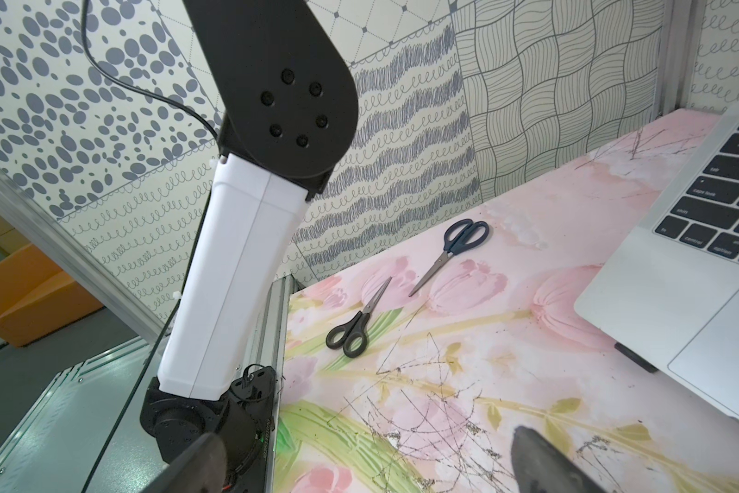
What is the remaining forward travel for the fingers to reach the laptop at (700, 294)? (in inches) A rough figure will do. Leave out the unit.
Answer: 6
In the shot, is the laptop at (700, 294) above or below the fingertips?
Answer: above
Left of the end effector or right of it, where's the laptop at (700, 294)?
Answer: right
